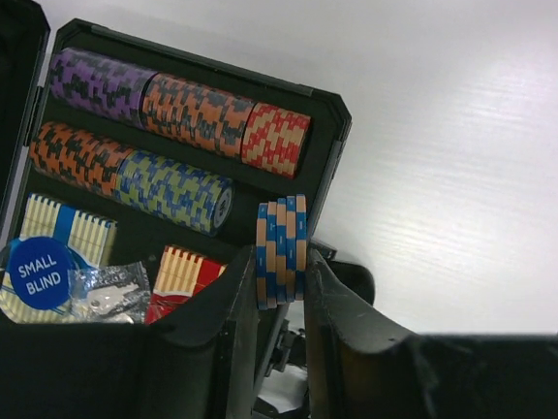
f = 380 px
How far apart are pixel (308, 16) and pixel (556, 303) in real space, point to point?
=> 27.0 centimetres
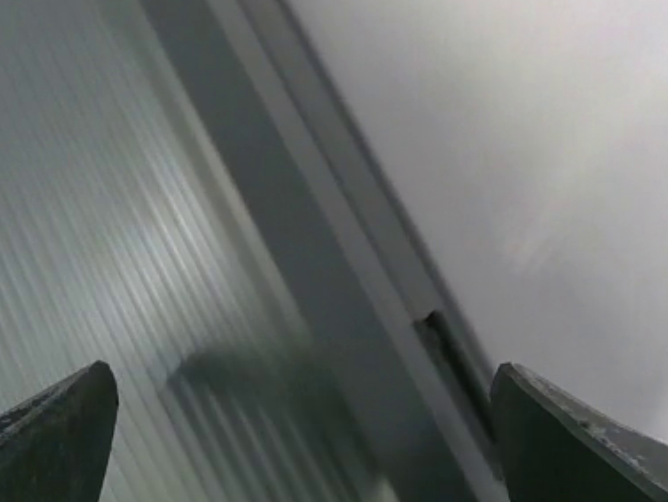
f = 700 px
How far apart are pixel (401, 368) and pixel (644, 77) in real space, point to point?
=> 12.3 centimetres
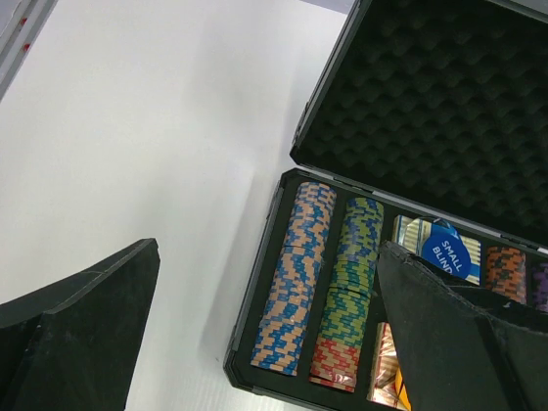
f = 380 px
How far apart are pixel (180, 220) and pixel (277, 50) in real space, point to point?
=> 26.7 centimetres
